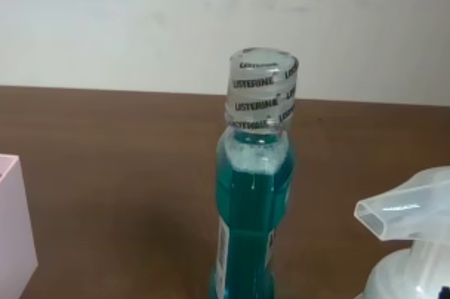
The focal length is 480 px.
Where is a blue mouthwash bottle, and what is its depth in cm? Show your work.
Position in the image: (253, 148)
Edges: (218, 204), (285, 208)
Apparent size = √((285 − 218)² + (208 − 204)²) = 67 px
True size ≈ 3.1 cm
Distance = focal length × true size ÷ apparent size = 480 × 3.1 ÷ 67 = 22.2 cm
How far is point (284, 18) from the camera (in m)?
0.561
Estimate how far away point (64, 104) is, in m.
0.599
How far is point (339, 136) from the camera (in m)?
0.527
